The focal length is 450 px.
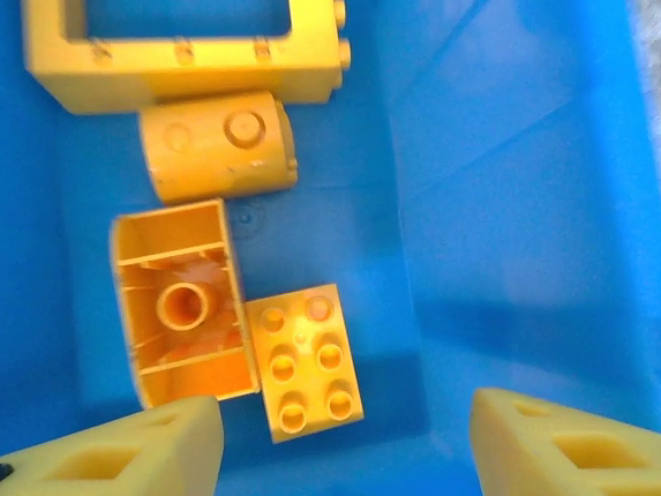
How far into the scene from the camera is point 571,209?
0.086m

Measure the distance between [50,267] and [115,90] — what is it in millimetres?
62

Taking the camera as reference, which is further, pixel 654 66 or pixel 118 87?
pixel 654 66

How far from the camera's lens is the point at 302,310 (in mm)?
152

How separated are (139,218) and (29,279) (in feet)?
0.116

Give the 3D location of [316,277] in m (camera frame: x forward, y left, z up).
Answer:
(0.176, 0.005, -0.011)

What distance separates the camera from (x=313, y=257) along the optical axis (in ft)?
0.579

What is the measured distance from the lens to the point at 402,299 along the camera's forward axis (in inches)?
7.04

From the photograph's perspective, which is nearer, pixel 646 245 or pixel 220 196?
pixel 646 245

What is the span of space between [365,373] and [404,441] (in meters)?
0.030

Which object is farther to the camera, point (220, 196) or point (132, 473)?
point (220, 196)

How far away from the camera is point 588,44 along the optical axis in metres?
0.078

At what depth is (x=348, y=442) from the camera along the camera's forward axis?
0.173 m

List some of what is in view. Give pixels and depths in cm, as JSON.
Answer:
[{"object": "upturned orange-yellow brick", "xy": [183, 306], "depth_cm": 13.2}, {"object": "six-stud orange-yellow brick", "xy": [305, 363], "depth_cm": 15.1}]

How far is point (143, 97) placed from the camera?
0.158m

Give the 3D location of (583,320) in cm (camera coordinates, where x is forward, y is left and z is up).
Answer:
(8.6, -4.9, -1.4)

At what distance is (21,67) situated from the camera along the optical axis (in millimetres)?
143

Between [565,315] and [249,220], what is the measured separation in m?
0.117
